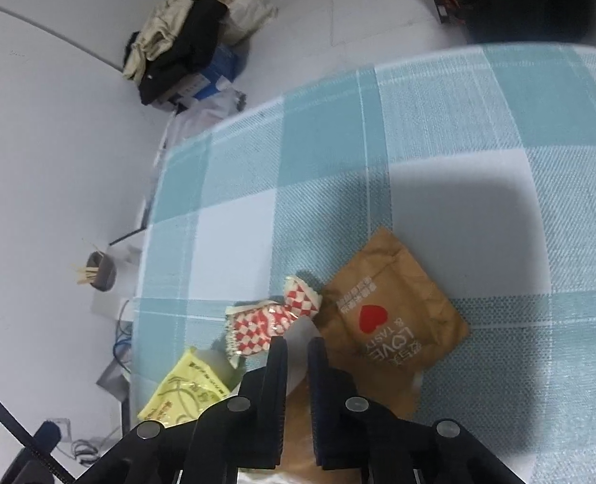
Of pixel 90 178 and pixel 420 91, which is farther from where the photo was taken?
pixel 90 178

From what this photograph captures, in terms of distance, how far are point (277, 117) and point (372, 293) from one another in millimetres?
142

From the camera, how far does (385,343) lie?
0.114m

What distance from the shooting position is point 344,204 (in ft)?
0.499

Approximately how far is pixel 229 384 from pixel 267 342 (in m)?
0.028

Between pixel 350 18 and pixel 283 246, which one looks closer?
pixel 283 246

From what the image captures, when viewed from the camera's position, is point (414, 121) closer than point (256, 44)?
Yes

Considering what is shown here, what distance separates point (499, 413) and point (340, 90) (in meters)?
0.199

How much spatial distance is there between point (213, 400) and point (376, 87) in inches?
7.87

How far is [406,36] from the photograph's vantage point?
0.692 metres

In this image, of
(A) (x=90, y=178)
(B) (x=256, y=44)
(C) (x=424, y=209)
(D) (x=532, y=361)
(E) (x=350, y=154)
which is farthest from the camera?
(B) (x=256, y=44)

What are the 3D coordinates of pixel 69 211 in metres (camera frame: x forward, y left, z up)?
(0.754, 0.746, 0.121)

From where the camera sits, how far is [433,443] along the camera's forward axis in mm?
57

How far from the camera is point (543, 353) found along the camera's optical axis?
8.2 cm

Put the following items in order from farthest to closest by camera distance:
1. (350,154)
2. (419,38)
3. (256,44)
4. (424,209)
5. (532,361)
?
(256,44) > (419,38) > (350,154) > (424,209) > (532,361)

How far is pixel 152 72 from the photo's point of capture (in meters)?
0.824

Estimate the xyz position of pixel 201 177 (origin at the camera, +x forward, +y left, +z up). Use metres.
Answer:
(0.229, 0.078, 0.053)

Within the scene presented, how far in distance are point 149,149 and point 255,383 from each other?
1.183 meters

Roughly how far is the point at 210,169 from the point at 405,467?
0.228m

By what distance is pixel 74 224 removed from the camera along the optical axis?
766mm

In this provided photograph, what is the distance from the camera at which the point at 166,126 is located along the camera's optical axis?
110.0 centimetres

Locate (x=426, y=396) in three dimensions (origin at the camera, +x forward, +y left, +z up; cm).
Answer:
(10.4, -5.5, -6.4)

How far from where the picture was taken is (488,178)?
0.114 metres
